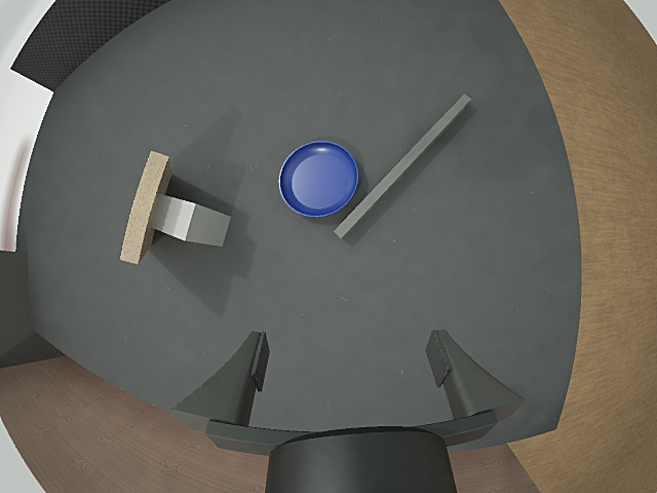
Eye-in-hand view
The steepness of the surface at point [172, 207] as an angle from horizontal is 0 degrees.
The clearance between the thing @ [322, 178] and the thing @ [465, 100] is 1 cm.
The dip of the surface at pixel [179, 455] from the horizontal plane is 90 degrees.
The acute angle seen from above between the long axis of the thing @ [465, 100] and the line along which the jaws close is 46 degrees.
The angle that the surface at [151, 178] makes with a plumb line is 46 degrees.
